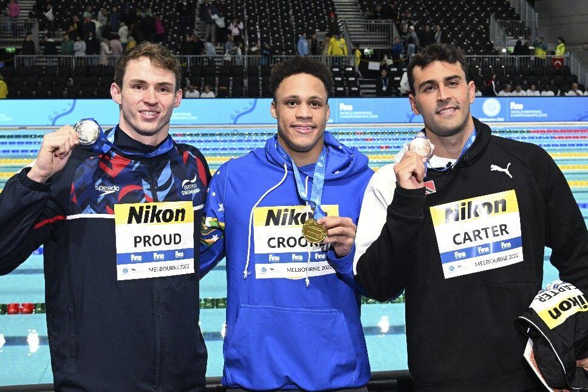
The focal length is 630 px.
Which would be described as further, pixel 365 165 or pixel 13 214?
pixel 365 165

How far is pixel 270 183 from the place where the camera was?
7.48 feet

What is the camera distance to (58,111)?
13695 millimetres

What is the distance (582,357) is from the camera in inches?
80.0

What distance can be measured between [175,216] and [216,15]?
18597 mm

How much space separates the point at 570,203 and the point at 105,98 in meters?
13.3

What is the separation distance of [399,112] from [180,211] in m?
13.3

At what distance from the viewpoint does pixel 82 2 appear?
827 inches

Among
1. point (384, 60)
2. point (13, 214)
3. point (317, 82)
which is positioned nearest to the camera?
point (13, 214)

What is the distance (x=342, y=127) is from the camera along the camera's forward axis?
14.5 metres

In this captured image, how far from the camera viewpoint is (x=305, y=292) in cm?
220

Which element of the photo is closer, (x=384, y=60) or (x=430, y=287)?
(x=430, y=287)

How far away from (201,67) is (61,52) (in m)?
3.98

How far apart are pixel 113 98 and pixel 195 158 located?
376mm

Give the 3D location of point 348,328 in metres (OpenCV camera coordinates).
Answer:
(0.19, 0.47, 2.20)

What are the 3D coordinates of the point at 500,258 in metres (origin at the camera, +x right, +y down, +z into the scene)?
(0.71, 0.21, 2.15)

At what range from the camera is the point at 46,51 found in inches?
684

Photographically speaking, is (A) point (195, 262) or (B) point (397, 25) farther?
(B) point (397, 25)

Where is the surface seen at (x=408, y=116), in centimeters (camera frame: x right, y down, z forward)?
(276, -190, 1510)

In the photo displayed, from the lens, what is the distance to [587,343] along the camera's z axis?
2.02 meters

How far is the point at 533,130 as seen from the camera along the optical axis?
1418 cm

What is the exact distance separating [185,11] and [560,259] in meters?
19.4

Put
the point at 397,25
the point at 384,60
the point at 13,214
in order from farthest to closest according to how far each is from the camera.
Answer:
1. the point at 397,25
2. the point at 384,60
3. the point at 13,214
